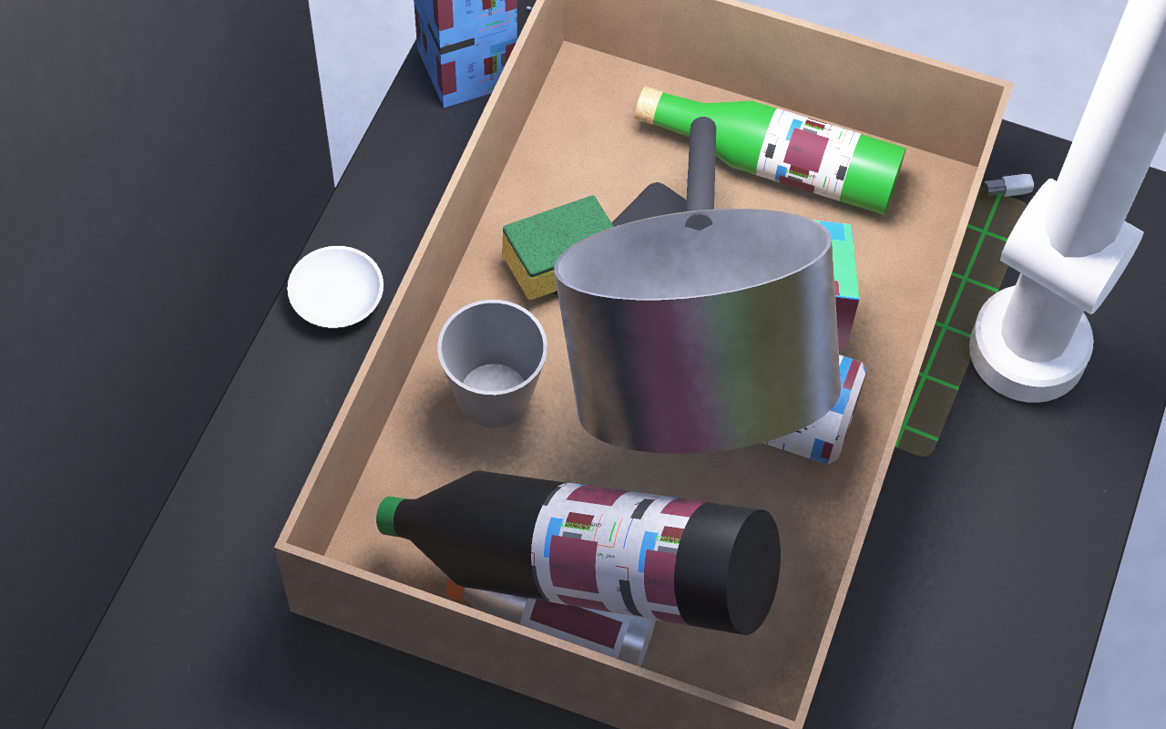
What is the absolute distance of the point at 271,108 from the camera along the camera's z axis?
2.150 metres

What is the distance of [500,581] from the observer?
1531 mm

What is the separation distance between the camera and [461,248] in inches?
69.73

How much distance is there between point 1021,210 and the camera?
1.827 metres

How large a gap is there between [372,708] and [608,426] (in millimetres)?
298

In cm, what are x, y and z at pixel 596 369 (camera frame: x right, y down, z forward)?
(0.9, 0.4, 147.6)

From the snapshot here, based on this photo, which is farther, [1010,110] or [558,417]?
[1010,110]

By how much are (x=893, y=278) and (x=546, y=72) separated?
36.0 cm

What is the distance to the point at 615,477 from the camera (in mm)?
1689

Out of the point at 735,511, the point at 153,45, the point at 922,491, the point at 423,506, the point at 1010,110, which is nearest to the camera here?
the point at 735,511

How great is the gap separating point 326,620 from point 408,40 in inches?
51.85

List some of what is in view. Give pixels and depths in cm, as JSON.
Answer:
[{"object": "plug", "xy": [1009, 185], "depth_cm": 182.2}, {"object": "sponge", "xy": [547, 241], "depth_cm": 174.0}]

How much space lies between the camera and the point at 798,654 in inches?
63.74

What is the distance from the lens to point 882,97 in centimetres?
181.2

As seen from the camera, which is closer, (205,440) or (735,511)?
(735,511)

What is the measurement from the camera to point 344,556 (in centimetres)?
165.1

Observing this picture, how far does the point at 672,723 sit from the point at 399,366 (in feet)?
1.213

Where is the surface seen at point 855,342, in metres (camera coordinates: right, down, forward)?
(0.228, -0.019, 1.756)
